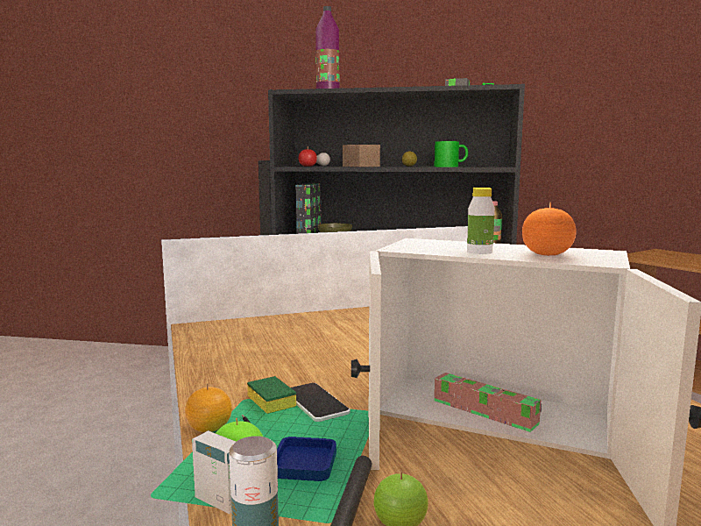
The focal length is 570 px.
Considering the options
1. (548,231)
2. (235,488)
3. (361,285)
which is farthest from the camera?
(361,285)

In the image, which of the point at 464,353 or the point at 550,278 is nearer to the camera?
the point at 550,278

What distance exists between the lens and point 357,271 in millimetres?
1721

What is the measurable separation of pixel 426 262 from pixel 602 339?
1.124 feet

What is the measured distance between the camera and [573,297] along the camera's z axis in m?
1.007

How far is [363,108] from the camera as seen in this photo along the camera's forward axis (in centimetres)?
227.7

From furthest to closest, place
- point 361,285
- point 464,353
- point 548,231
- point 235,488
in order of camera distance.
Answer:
point 361,285 > point 464,353 > point 548,231 > point 235,488

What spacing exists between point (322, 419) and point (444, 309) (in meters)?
0.319

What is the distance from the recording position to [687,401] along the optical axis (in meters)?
0.649

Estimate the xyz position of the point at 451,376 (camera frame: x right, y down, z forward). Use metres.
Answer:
(0.188, 0.210, 1.053)

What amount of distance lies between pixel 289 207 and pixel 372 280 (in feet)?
5.177

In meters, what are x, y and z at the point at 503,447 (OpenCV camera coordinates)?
(0.243, 0.294, 0.904)

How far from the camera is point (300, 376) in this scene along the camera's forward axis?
119.6 cm

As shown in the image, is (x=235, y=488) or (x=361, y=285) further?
(x=361, y=285)

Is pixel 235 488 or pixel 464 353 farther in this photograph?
pixel 464 353

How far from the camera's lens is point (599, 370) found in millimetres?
1010

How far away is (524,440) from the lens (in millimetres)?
919

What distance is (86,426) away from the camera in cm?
247.2

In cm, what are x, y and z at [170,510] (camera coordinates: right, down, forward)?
(-59.7, 82.1, 188.4)

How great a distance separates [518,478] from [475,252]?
13.83 inches

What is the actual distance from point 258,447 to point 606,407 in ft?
2.225

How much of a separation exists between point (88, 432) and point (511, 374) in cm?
201.9

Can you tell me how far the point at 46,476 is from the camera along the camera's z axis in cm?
208.6
